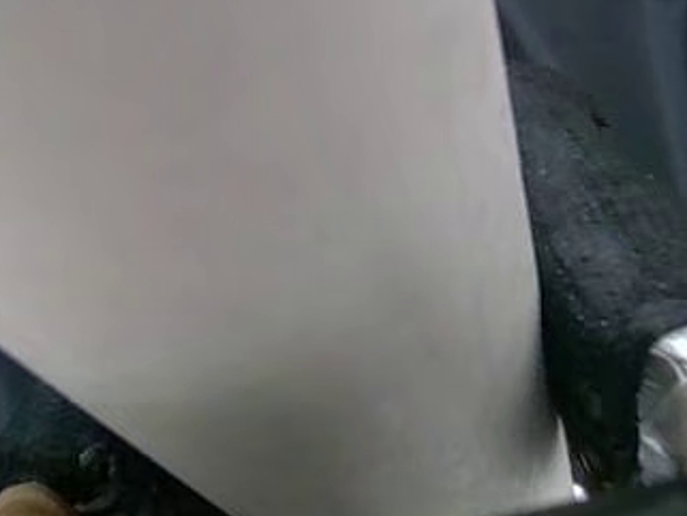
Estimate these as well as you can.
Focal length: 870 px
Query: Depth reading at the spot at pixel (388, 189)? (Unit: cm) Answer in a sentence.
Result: It's about 6.2 cm away.
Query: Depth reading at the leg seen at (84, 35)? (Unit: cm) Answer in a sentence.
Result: It's about 4.6 cm away.
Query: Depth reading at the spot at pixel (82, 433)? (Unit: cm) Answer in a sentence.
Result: It's about 6.8 cm away.
